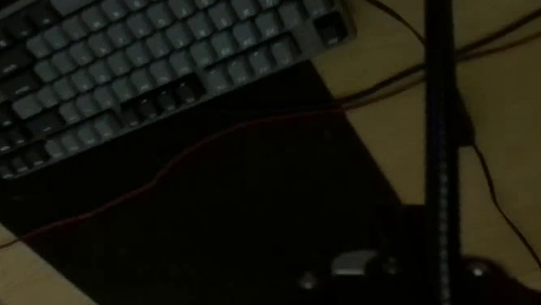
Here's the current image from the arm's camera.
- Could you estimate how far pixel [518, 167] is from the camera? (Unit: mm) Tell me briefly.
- Looking through the camera, pixel [518, 167] is about 520 millimeters away.
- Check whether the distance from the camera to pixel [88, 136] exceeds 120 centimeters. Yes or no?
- no
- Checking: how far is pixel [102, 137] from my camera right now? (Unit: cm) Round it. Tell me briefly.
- Looking through the camera, pixel [102, 137] is about 53 centimeters away.
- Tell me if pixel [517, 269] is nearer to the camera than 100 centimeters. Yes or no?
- yes
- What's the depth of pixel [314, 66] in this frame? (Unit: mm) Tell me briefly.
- Seen from the camera, pixel [314, 66] lies at a depth of 486 millimeters.
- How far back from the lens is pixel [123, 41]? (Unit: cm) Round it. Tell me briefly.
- The camera sees pixel [123, 41] at a depth of 46 centimeters.
